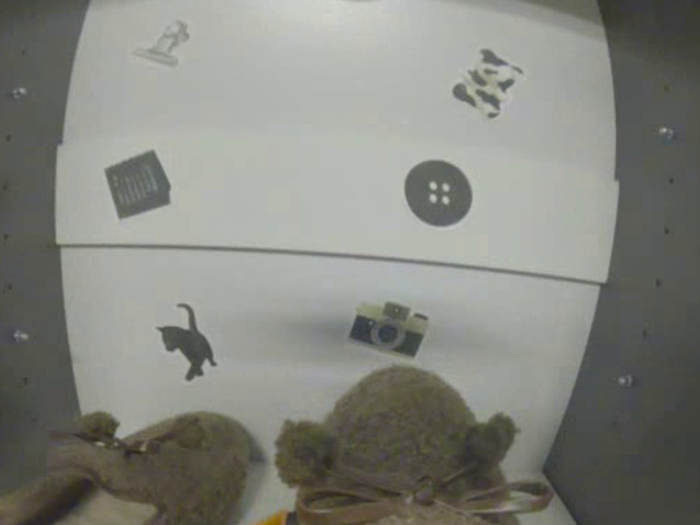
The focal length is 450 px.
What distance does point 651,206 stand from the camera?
8.81 inches

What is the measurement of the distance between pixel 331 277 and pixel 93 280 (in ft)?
0.49

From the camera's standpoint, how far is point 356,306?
262mm

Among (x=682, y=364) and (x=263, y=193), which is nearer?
(x=682, y=364)

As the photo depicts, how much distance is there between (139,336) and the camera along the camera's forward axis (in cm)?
25.8

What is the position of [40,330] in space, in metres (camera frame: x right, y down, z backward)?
(-0.189, 0.039, -0.229)

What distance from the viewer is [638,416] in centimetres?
20.5

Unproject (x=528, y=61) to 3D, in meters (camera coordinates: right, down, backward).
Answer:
(0.116, -0.155, -0.250)

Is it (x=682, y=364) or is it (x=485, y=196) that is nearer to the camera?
(x=682, y=364)

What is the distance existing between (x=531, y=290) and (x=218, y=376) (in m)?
0.20

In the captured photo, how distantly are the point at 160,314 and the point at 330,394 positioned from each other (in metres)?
0.12

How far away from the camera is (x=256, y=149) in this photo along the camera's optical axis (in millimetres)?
248

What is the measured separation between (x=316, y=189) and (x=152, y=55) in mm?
148

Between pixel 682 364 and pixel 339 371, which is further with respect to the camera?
pixel 339 371

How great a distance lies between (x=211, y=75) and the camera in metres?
0.24

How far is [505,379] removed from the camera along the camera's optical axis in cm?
27.3

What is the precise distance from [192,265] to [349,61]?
16.8 cm

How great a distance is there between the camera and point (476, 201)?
0.841 ft

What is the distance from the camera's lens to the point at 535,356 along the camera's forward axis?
10.70 inches

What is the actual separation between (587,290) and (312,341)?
183mm

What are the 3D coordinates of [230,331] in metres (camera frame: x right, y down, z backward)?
(-0.071, 0.046, -0.260)
